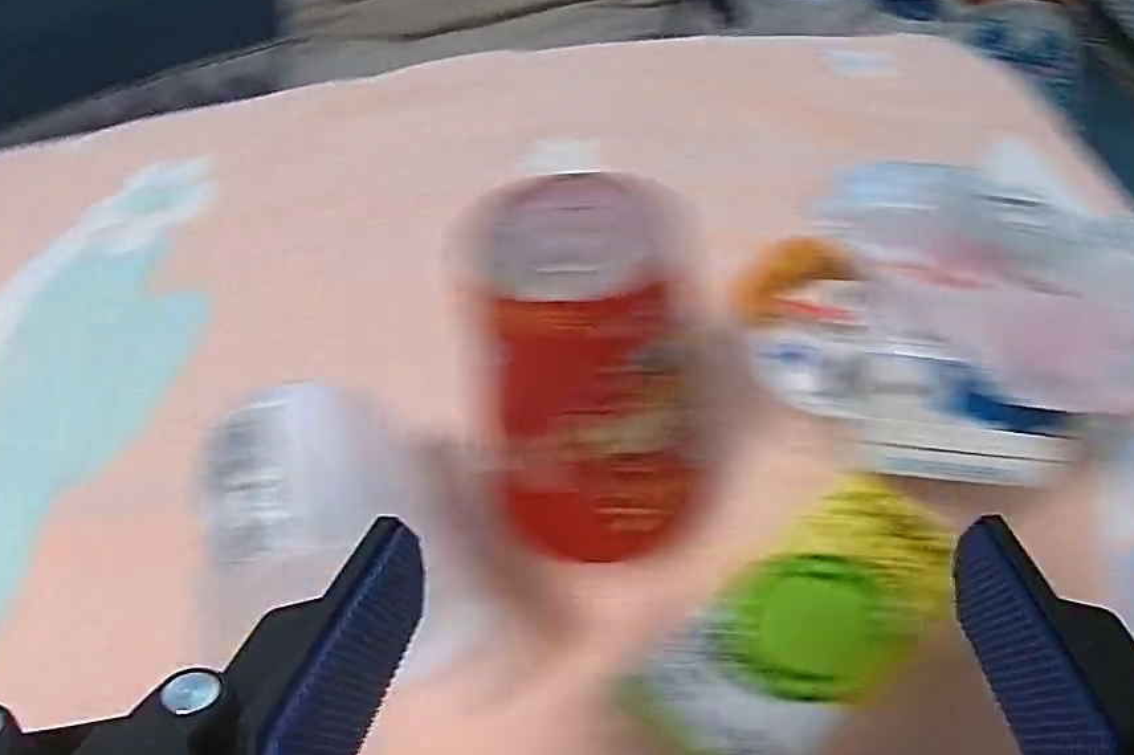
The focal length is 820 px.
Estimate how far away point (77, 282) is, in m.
0.379
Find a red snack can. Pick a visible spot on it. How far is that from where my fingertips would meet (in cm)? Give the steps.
Where the fingertips would meet: pixel (680, 526), depth ≈ 13.1 cm
Red snack can: pixel (592, 402), depth ≈ 21.8 cm
Ahead = object depth - fingertip depth = 21.8 - 13.1 = 8.7 cm
Right of the fingertips ≈ -2.4 cm
Down from the fingertips ≈ -1.1 cm
Total distance = √(ahead² + right² + down²) = √(8.7² + (-2.4)² + (-1.1)²) = 9.1 cm
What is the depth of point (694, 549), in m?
0.274
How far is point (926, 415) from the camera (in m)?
0.224
